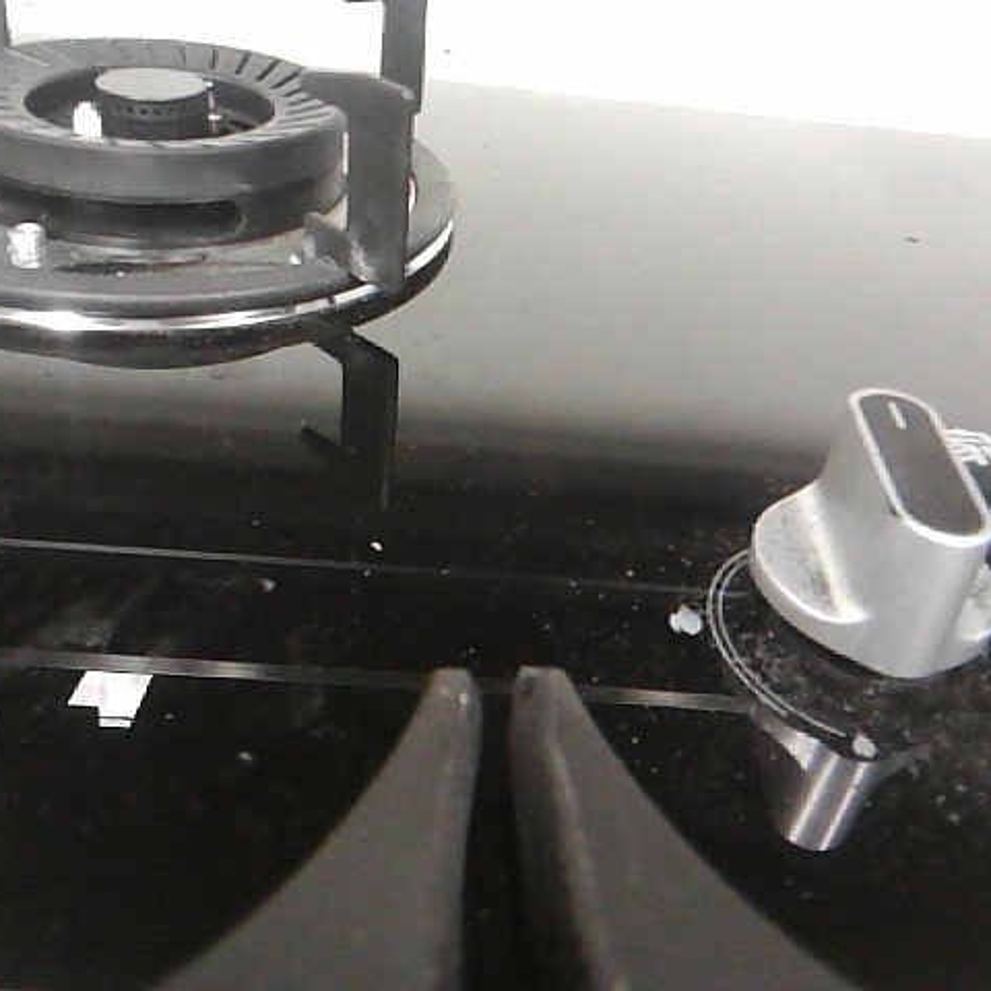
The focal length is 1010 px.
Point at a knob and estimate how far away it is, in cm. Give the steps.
Location: (882, 539)
Edge pixels: (823, 649), (964, 463)
Span in pixels = sqrt((964 - 823)**2 + (649 - 463)**2) = 233 px
Real span ~ 3.8 cm
Depth = focal length * real span / span in pixels = 1010 * 3.8 / 233 = 16.5 cm
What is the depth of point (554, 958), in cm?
7.6
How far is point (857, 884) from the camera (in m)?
0.149
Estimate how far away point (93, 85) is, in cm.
32.6
